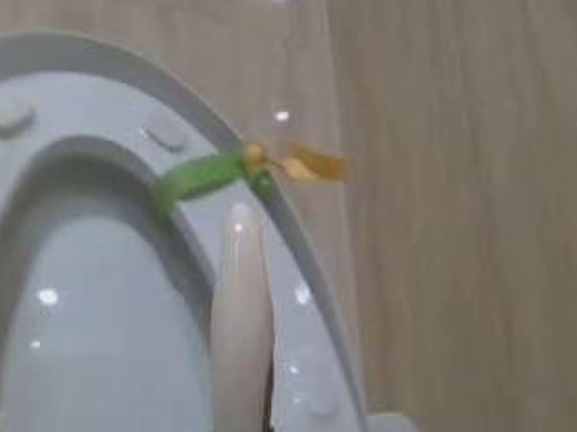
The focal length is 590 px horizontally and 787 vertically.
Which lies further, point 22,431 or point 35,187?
point 35,187

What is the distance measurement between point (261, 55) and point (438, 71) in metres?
0.269

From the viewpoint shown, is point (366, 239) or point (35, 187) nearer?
point (35, 187)

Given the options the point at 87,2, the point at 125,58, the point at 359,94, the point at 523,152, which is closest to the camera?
the point at 125,58

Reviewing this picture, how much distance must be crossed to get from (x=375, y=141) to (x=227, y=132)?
0.429 m

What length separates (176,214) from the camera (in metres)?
0.484

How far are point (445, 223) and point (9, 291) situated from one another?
54.8 centimetres

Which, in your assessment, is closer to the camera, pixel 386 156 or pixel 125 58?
pixel 125 58

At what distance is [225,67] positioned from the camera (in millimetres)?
899

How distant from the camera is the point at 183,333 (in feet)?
1.587

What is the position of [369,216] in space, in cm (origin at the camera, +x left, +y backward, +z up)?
(-11.9, -91.4, -0.2)

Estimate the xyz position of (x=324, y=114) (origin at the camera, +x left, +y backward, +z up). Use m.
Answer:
(-0.053, -0.963, 0.119)

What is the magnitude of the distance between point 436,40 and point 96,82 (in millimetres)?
508

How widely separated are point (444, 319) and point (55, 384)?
0.507 meters

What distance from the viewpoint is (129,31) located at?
84.1 cm

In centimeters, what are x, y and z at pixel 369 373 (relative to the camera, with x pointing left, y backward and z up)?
(-11.7, -87.8, -17.6)

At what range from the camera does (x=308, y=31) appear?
1004 millimetres

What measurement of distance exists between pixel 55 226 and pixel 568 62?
1.774ft

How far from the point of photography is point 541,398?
63.7 centimetres

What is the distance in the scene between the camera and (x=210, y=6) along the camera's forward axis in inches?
36.28

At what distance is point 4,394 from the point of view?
406 millimetres

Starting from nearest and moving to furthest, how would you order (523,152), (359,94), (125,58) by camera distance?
(125,58) < (523,152) < (359,94)

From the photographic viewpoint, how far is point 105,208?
1.612ft
